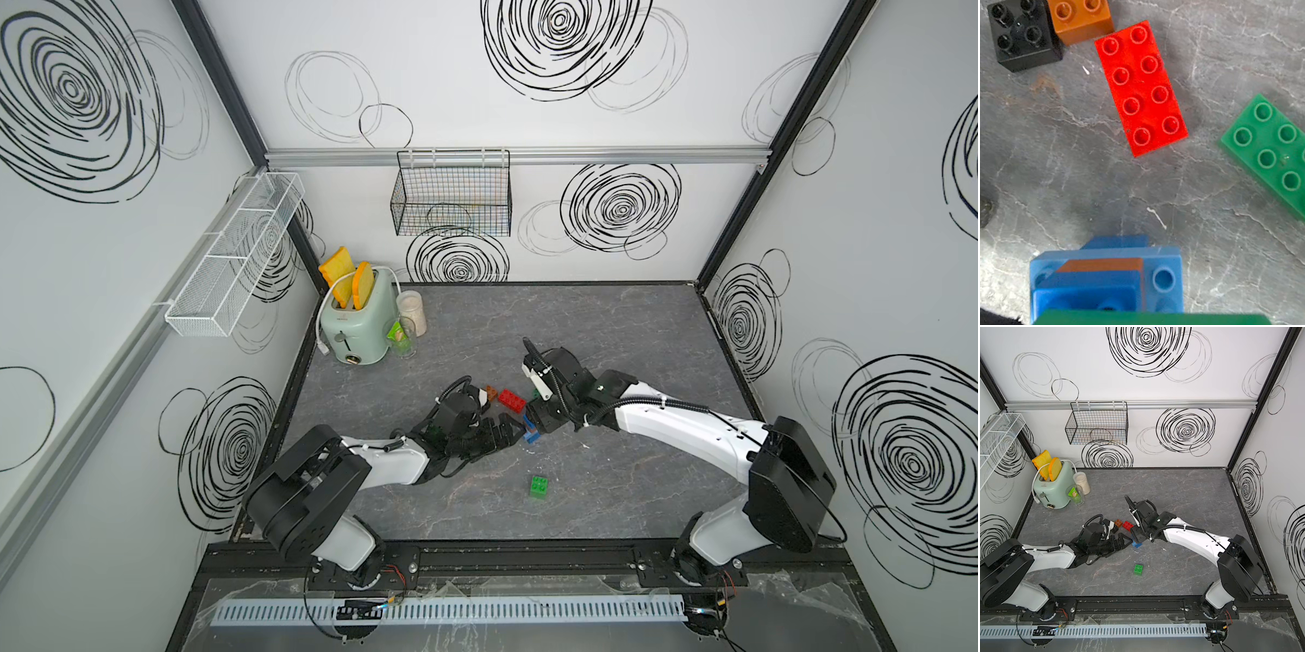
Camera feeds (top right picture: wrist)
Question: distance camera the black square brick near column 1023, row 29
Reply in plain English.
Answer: It's roughly 19.3 centimetres from the lens.

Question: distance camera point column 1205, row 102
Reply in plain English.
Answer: It's roughly 20.4 centimetres from the lens.

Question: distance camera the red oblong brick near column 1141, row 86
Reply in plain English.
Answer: It's roughly 18.7 centimetres from the lens.

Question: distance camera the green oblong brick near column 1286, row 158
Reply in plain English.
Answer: It's roughly 18.0 centimetres from the lens.

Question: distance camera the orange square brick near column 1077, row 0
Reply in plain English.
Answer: It's roughly 19.0 centimetres from the lens.

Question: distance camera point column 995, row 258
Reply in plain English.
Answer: It's roughly 20.7 centimetres from the lens.

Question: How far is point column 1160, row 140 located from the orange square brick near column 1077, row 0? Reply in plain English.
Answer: It comes to 8.5 centimetres.

